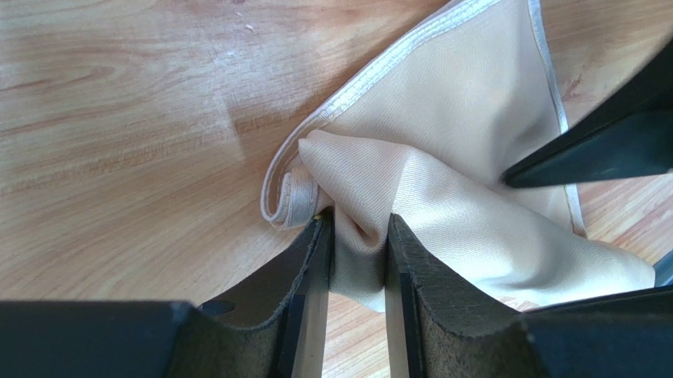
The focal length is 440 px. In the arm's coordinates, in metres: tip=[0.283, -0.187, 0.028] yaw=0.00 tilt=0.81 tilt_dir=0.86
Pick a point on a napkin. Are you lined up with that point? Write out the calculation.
Napkin: at (450, 103)
Spot straight below the gripper: (357, 224)
Gap right in the picture ≈ 0.062 m
Gap up in the picture ≈ 0.034 m
Picture right, in the arm's axes = (cos(yaw), sin(yaw)) = (cos(0.00), sin(0.00)) = (1.000, 0.000)
Picture up, in the arm's axes = (-sin(yaw), cos(yaw)) = (0.000, 1.000)
Move = gap right × picture right + gap up × picture up = 0.062 × (1.000, 0.000) + 0.034 × (0.000, 1.000) = (0.062, 0.034) m
Target = tip + move = (0.283, -0.187) + (0.062, 0.034) = (0.345, -0.153) m
Distance to move = √(0.062² + 0.034²) = 0.071 m
Lined up (within 0.02 m)? 0.071 ≥ 0.02, so no
